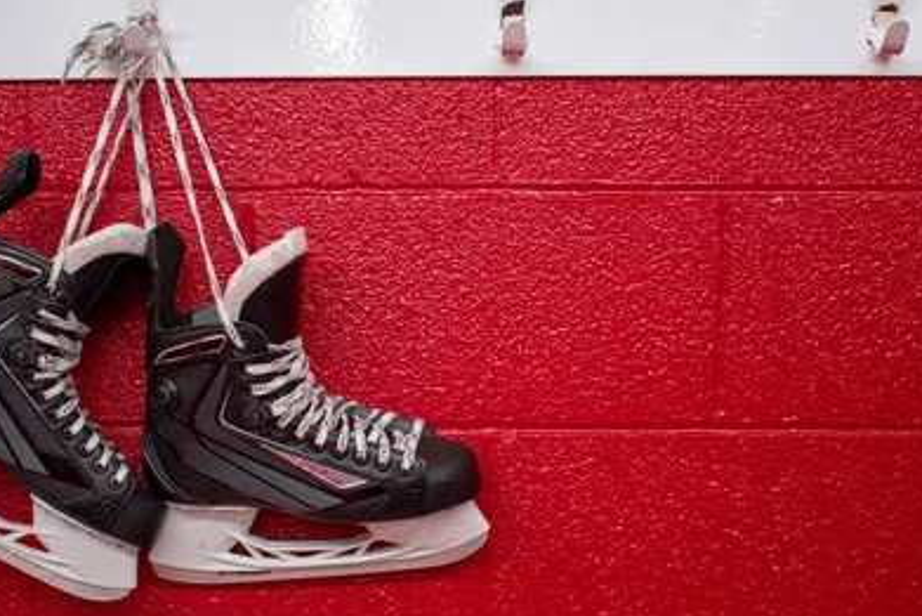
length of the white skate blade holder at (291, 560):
29.0 cm
